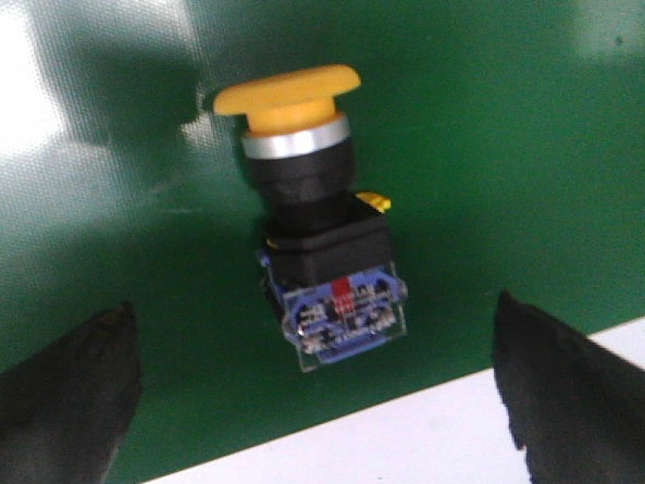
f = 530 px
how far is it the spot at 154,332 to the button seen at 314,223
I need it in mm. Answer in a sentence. The distance from the spot at 154,332 to the button seen at 314,223 is 64 millimeters.
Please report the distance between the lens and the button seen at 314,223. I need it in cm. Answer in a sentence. The camera is separated from the button seen at 314,223 by 14.7 centimeters.
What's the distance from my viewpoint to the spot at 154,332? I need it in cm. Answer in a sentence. In camera coordinates, the spot at 154,332 has a depth of 16.8 centimeters.
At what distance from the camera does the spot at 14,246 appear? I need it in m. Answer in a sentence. In this image, the depth of the spot at 14,246 is roughly 0.151 meters.
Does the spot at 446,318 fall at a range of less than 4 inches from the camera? No.
